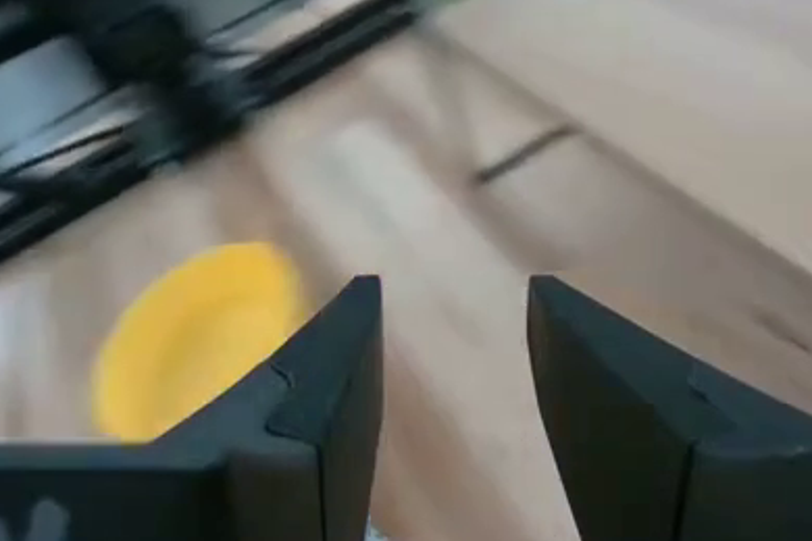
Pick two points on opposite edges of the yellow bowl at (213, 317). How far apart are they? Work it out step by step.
Actual size ≈ 12.1 cm
Edge pixels: (94, 412), (287, 260)
Size in pixels = √((287 - 94)² + (412 - 260)²) = 246 px
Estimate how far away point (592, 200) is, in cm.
47.6
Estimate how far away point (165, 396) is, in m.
0.38
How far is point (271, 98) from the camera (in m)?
0.71
